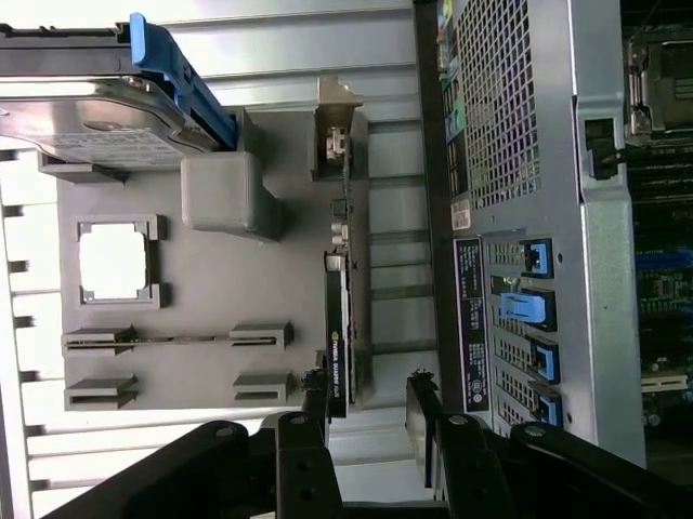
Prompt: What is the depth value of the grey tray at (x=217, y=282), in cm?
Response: 29.8 cm

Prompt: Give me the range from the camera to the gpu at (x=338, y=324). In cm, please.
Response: 22.7 cm

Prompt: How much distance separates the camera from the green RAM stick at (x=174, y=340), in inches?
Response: 11.2 in

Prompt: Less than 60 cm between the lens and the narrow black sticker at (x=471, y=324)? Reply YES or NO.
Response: YES

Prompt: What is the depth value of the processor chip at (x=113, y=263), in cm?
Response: 28.2 cm

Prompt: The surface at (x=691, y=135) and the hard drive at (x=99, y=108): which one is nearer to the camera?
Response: the hard drive at (x=99, y=108)

